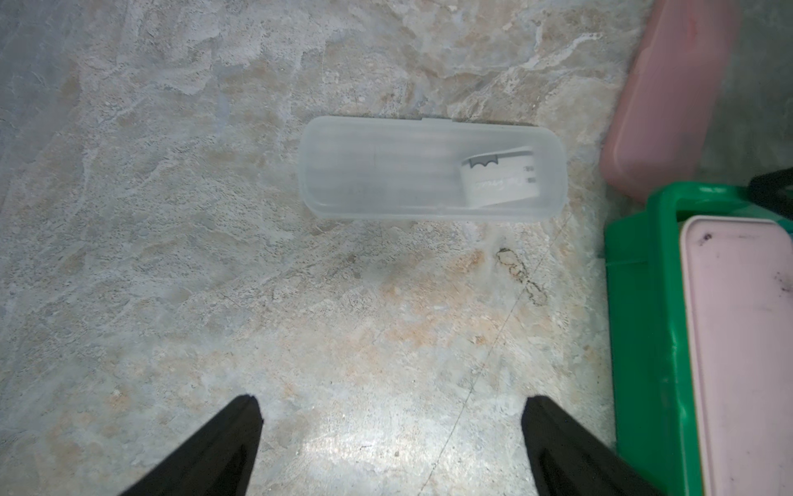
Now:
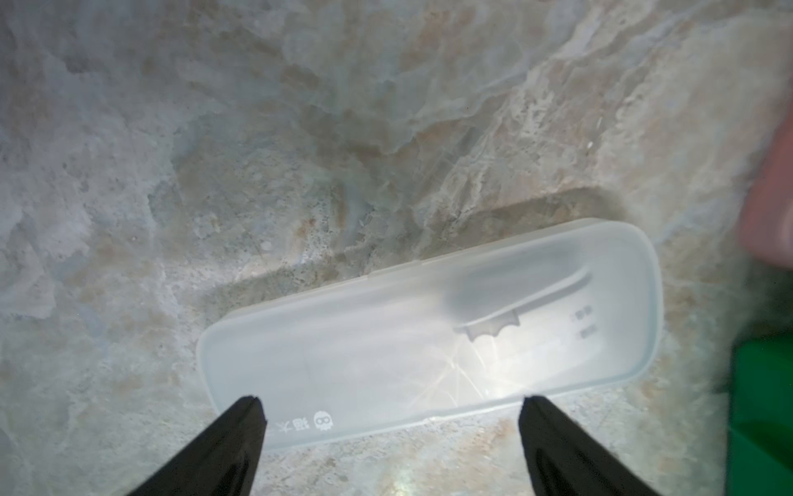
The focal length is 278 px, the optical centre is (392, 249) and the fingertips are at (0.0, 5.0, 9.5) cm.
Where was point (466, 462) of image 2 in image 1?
[449, 280]
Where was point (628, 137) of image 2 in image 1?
[550, 108]
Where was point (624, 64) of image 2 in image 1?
[548, 78]
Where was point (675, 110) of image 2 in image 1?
[569, 104]
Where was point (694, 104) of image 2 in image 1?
[576, 104]
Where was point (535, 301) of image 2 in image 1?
[506, 154]
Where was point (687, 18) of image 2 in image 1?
[571, 71]
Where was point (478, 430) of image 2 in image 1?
[461, 255]
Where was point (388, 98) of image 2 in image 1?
[446, 55]
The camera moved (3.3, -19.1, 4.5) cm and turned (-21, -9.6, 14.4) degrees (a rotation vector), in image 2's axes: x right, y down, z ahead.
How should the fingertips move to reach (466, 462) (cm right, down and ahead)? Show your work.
Same point in image 1: (449, 280)
Lens distortion: small
With the camera's turn undone = (449, 280) rotated by (21, 9.6, -14.4) degrees = (496, 153)
Shift in y = 153 − 462 = -309 px
Pixels from centre = 153 − 249 = -96 px
Depth = (focal length × move down − pixels from centre × move ahead) ÷ shift = (278 × (-19.1) − (-96) × 4.5) ÷ (-309) = (-5309.8 − (-432)) ÷ (-309) = -4877.8 ÷ (-309) = 15.8 cm
Right of the camera ≈ 4.2 cm
Down from the camera ≈ 11.4 cm
Offset = (right, down, depth) − fingertips = (4.2, 11.4, 15.8) − (0.0, 5.0, 9.5) = (4.2, 6.4, 6.3) cm
Between the fingers? no
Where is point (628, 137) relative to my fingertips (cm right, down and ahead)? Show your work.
Same point in image 1: (550, 108)
Lens distortion: small
With the camera's turn undone = (550, 108) rotated by (21, 9.6, -14.4) degrees = (620, -168)
Shift in y = -168 − 137 = -305 px
Pixels from centre = -168 − 249 = -417 px
Depth = (focal length × move down − pixels from centre × move ahead) ÷ shift = (278 × (-19.1) − (-417) × 4.5) ÷ (-305) = (-5309.8 − (-1876.5)) ÷ (-305) = -3433.3 ÷ (-305) = 11.3 cm
Right of the camera ≈ 9.7 cm
Down from the camera ≈ -4.2 cm
Offset = (right, down, depth) − fingertips = (9.7, -4.2, 11.3) − (0.0, 5.0, 9.5) = (9.7, -9.2, 1.8) cm
Between the fingers? no
